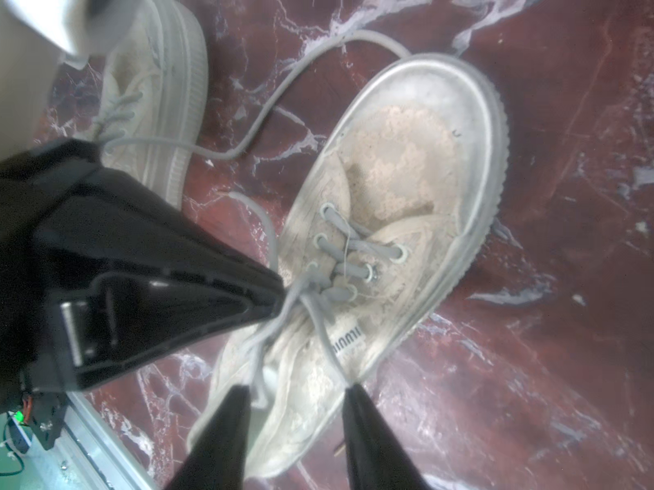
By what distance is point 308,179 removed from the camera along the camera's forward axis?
6.24 inches

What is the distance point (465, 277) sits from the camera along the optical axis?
172 mm

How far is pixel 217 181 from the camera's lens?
23.6 cm

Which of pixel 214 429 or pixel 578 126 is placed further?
pixel 578 126

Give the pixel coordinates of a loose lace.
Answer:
(277, 92)

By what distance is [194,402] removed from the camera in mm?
241

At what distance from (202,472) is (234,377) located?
95 millimetres

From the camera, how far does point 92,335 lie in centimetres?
8.6

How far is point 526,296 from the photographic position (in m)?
0.163

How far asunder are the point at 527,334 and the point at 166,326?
18.1 centimetres

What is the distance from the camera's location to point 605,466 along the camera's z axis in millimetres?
153

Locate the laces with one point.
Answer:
(312, 292)

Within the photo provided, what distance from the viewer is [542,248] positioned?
16.1 cm

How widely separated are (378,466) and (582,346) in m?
0.147

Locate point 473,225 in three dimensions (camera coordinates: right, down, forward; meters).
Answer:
(0.065, -0.009, 0.134)

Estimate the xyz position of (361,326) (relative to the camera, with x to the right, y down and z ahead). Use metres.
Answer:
(0.016, 0.038, 0.143)

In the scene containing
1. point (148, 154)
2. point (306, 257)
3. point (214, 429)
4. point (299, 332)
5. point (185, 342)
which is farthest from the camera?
point (148, 154)

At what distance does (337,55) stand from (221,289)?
0.180m
